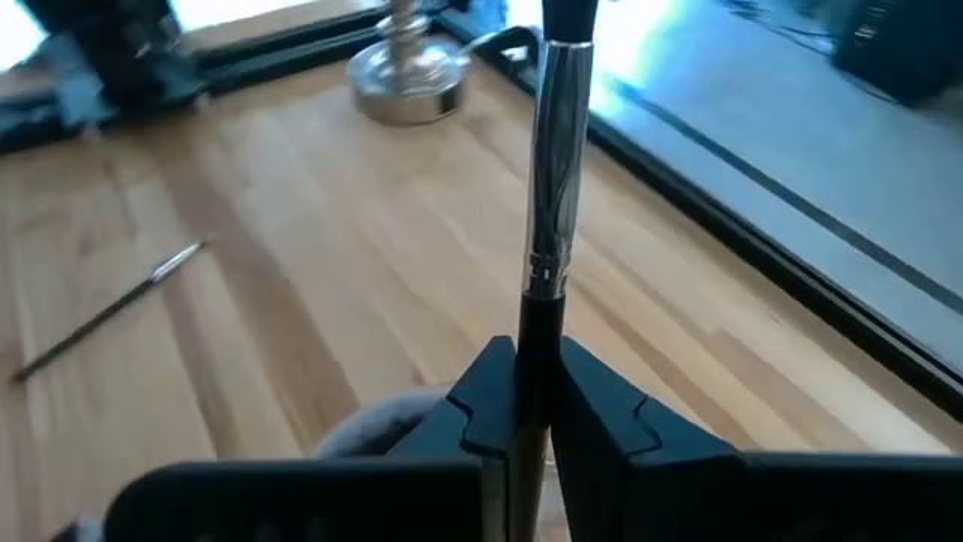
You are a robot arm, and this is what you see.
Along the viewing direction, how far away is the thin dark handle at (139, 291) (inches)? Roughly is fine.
15
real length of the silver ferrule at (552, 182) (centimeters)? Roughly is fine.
4
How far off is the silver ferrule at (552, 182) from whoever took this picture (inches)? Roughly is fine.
3
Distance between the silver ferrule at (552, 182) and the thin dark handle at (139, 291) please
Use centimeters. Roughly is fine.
40
